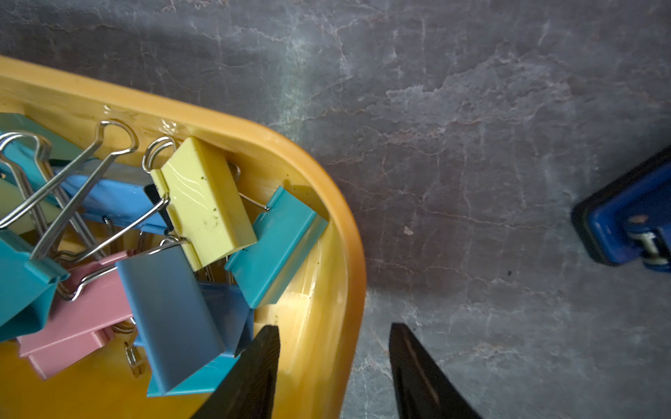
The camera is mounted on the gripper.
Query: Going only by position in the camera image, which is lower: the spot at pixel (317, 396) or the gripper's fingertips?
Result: The spot at pixel (317, 396)
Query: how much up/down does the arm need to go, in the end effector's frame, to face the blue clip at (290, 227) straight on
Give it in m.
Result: 0.03 meters up
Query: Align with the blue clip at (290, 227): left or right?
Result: Left
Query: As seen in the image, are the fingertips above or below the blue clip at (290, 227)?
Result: Below
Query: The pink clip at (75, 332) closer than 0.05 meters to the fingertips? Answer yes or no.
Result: No
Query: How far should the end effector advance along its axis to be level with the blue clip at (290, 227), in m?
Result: 0.04 meters
